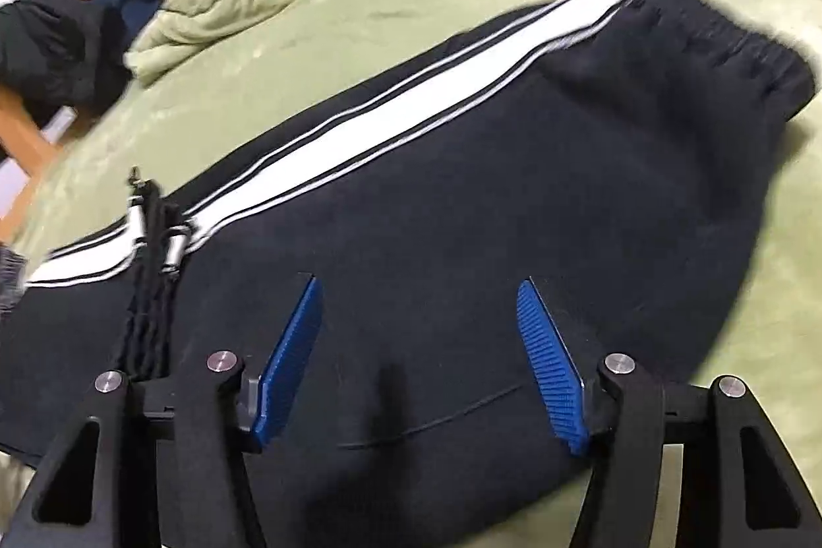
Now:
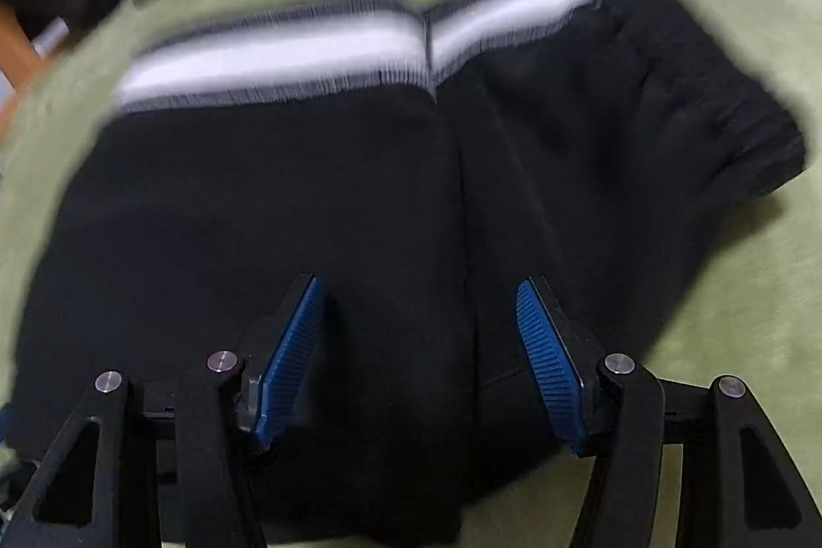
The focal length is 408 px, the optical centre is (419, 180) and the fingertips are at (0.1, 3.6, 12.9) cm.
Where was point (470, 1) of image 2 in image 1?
[514, 17]
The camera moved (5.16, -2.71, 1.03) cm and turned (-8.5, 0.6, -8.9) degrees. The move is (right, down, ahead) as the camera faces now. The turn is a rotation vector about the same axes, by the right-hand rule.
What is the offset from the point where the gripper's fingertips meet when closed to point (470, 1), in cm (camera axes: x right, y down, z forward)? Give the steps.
Same point in image 1: (514, 17)
Lens distortion: too large to triangulate
Estimated depth ≈ 22.1 cm
Right of the camera ≈ 3.0 cm
Down from the camera ≈ -10.4 cm
Offset = (right, down, depth) - fingertips = (3.0, -10.4, 22.1) - (0.1, 3.6, 12.9) = (2.9, -14.0, 9.2) cm
Would the fingertips close on that exact spot? no
